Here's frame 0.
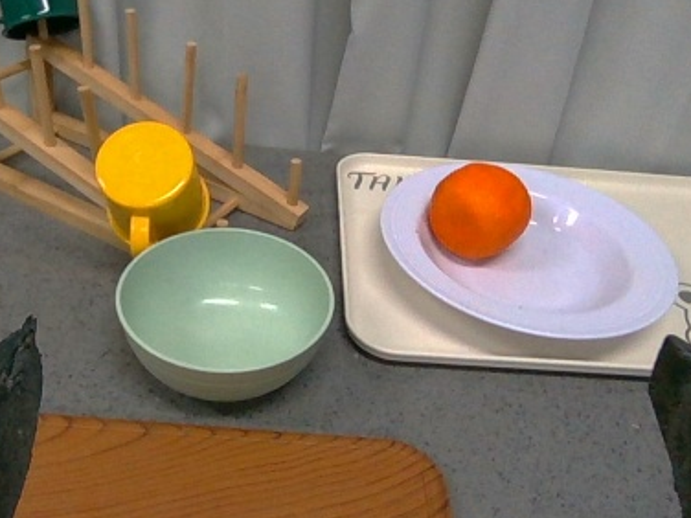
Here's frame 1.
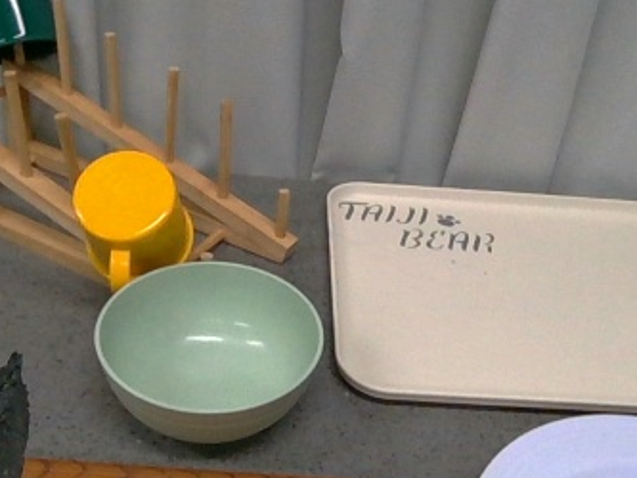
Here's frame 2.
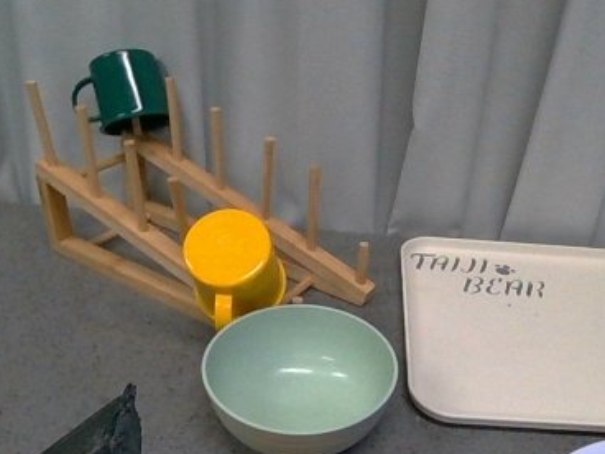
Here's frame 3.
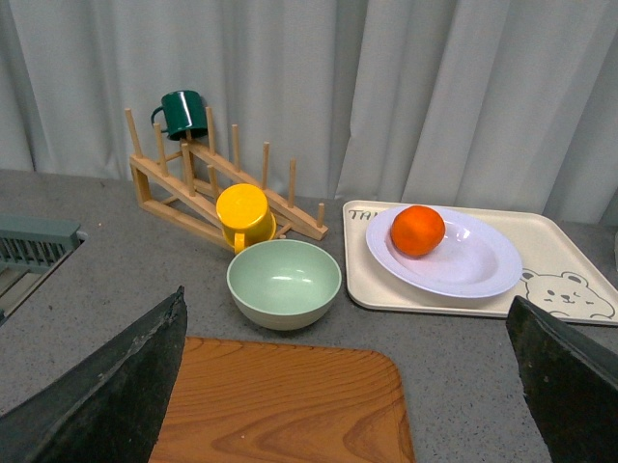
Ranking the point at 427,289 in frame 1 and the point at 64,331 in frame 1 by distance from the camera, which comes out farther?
the point at 427,289 in frame 1
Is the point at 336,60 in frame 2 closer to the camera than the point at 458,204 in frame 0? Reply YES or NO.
NO
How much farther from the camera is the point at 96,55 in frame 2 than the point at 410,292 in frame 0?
132 mm
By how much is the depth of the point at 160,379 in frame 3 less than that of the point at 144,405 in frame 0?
363 mm
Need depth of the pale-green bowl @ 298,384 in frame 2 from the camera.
506 mm
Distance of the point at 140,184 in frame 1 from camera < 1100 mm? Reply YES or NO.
YES
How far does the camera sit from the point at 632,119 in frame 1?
717 mm
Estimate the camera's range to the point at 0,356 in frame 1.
498 mm
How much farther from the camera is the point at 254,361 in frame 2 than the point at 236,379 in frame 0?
82 mm
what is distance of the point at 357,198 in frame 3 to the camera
749 mm
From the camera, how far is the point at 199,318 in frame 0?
508 mm
